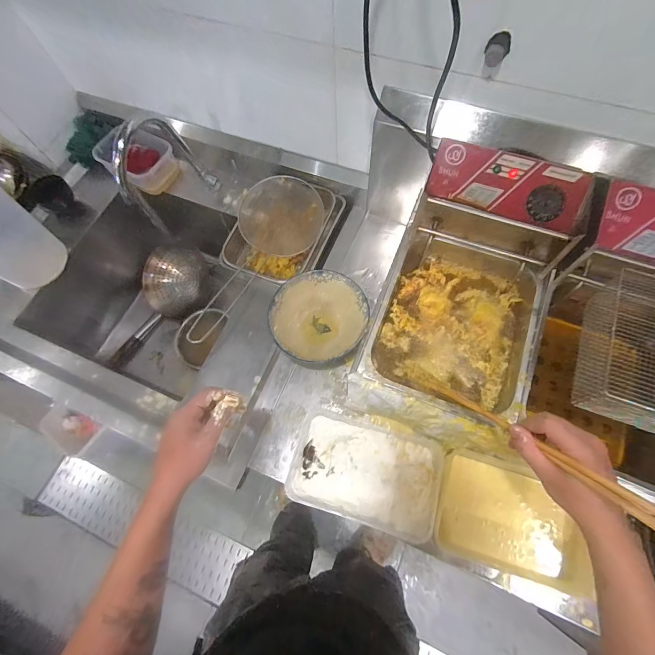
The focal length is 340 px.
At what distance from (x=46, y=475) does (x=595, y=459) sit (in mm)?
2242

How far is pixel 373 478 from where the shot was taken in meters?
0.626

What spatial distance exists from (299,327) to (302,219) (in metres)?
0.304

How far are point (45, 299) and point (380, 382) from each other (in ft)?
3.336

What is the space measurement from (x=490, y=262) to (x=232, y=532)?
146.2cm

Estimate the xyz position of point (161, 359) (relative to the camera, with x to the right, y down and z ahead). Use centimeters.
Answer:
(-57.2, 11.0, 117.5)

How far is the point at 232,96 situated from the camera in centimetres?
88.0

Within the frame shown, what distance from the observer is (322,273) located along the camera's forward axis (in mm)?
740

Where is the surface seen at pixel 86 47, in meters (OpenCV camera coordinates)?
(-0.646, -0.749, 0.911)

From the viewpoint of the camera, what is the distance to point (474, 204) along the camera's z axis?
583 mm

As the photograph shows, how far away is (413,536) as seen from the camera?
0.566m

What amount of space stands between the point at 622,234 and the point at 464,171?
0.268m

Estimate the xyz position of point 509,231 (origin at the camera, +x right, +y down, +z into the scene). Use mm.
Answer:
(330, -175, 616)

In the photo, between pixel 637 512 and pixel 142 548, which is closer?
pixel 637 512

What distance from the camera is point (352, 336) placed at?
2.329ft

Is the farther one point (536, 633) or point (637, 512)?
point (536, 633)

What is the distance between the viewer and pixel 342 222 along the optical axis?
3.026 feet

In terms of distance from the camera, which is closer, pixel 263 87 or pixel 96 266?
pixel 263 87

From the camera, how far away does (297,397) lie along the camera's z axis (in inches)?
28.74

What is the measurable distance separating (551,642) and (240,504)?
1.267m

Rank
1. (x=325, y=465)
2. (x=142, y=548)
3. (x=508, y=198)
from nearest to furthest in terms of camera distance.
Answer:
1. (x=142, y=548)
2. (x=508, y=198)
3. (x=325, y=465)

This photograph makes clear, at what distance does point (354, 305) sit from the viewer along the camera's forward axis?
0.722 m

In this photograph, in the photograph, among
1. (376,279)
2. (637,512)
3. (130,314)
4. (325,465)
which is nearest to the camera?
(637,512)
